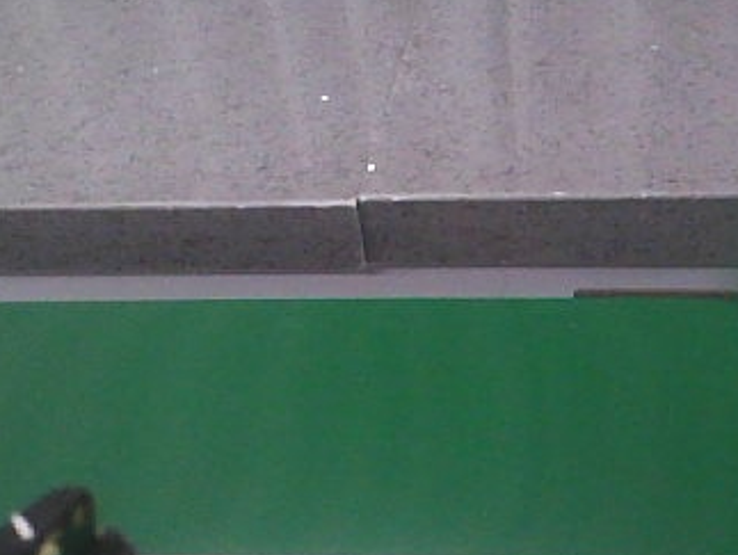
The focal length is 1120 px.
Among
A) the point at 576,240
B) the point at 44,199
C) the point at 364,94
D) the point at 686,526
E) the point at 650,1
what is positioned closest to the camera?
the point at 686,526

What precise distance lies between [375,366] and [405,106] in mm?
190

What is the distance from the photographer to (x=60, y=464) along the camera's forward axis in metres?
0.445

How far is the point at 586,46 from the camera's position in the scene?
0.649m

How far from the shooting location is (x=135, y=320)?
51.1cm

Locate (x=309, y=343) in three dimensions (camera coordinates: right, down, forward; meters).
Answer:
(-0.025, 0.028, 0.484)

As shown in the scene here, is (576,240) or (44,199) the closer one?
(576,240)

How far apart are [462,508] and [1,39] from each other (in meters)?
0.491

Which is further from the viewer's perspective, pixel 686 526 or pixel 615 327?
pixel 615 327

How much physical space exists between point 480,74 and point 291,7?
6.67 inches

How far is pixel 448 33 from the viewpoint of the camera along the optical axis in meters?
0.683

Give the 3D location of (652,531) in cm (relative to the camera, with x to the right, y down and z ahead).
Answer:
(9.7, 8.7, 38.3)

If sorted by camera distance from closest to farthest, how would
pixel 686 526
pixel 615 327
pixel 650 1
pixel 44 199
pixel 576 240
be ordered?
pixel 686 526 < pixel 615 327 < pixel 576 240 < pixel 44 199 < pixel 650 1

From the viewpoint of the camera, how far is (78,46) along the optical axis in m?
0.721

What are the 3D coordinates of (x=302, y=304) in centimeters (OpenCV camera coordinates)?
(-2.9, 1.2, 50.5)

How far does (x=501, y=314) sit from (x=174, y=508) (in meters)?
0.159

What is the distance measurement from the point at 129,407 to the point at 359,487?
0.109 metres

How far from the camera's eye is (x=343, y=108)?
2.016 feet

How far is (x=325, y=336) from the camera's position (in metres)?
0.487

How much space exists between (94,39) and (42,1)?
0.305ft

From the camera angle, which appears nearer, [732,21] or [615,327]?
[615,327]

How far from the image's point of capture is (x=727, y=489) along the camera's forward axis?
39.4cm

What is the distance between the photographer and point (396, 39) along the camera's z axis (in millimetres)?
684
